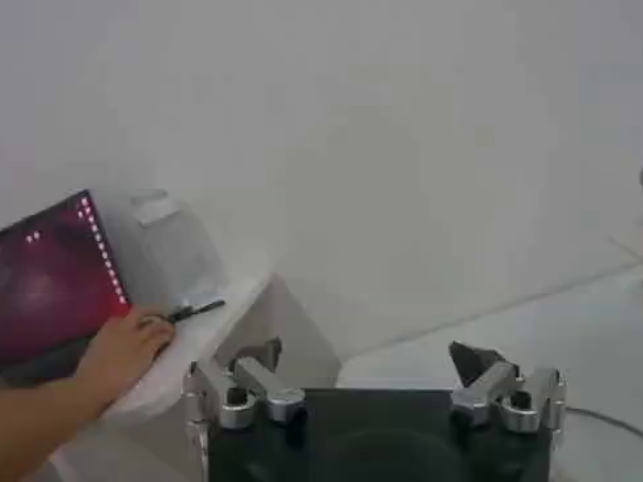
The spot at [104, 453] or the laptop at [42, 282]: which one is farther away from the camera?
The spot at [104, 453] is more distant.
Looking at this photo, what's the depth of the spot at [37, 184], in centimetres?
Its depth is about 81.5 cm.
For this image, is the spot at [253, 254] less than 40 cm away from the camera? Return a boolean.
false
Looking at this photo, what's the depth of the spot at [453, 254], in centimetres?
69.0 cm, roughly.
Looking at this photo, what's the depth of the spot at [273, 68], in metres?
It's about 0.661 m away.
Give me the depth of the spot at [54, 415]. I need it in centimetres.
Depth: 41.4 cm.
